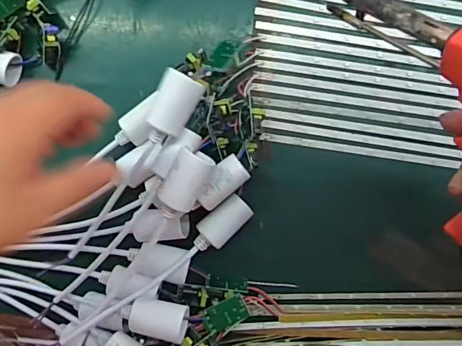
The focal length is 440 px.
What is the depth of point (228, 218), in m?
0.360
